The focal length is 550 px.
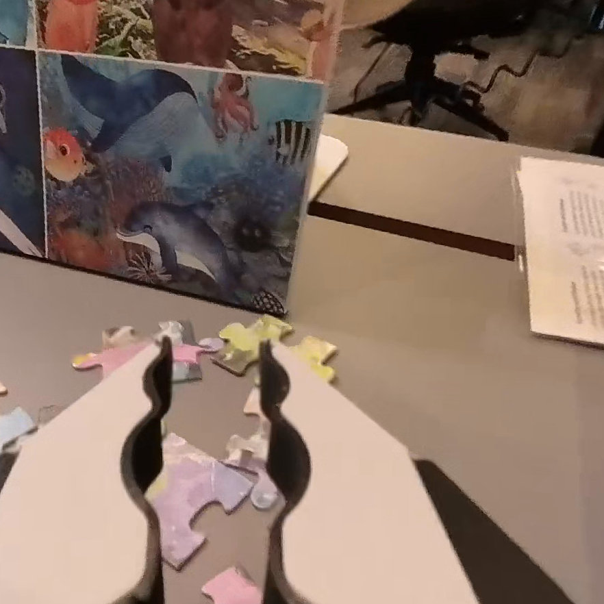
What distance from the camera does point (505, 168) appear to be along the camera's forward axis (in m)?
0.47

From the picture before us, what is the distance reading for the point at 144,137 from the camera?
0.29 metres

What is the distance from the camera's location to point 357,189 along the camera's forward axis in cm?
42.9

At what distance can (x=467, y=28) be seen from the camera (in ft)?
6.61

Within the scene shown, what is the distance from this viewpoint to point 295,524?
77 mm

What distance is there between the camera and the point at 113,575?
64 mm

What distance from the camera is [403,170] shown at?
1.500 feet

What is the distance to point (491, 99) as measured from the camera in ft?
8.91

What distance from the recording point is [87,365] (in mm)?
259

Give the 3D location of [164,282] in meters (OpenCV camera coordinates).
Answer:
(-0.081, -0.009, 0.312)
